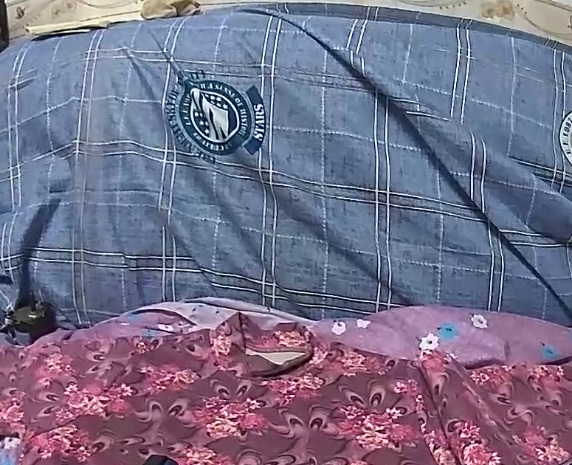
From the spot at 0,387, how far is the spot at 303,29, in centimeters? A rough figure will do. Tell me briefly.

approx 60 cm

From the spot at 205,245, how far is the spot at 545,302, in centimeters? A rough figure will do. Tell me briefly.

approx 46 cm

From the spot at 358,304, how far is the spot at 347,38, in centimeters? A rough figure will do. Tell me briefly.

approx 37 cm

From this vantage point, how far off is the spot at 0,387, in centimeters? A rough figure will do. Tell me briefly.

It's 45 cm away.

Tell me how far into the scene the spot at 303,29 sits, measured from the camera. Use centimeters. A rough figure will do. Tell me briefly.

61 cm.

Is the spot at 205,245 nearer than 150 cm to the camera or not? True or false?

true

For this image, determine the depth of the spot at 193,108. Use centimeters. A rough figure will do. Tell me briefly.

Depth: 60 cm.

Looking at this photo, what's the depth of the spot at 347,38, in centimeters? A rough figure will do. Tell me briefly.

Looks like 60 cm.

